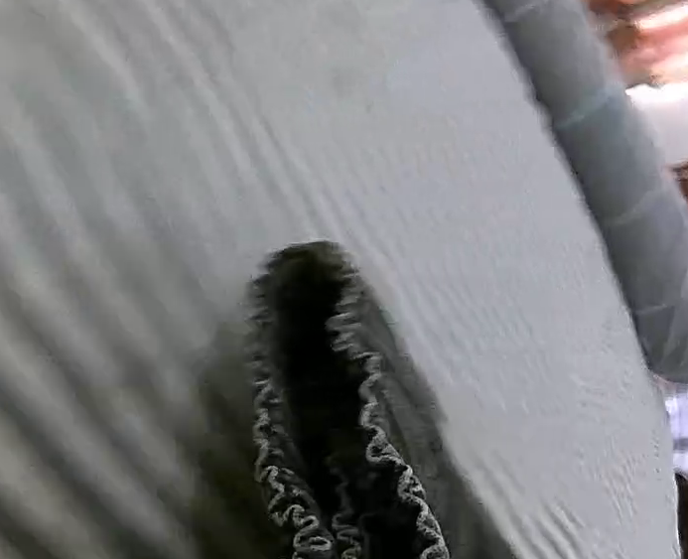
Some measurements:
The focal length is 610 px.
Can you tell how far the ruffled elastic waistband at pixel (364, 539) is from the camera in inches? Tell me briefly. About 4.0 inches.
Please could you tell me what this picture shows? It shows a close-up of a dark cloth item with a ruffled opening against a pale grey surface.
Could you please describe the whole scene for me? A dark fabric item with a wavy, gathered edge is held open at the bottom of the view, showing a black interior. Behind it is a broad pale grey surface with soft ripples and darker streaks towards the left. Along the right side there is a grey, tube-like shape, with blurry reddish and white areas beyond it.
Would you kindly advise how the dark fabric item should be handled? Gently, by its gathered edge.
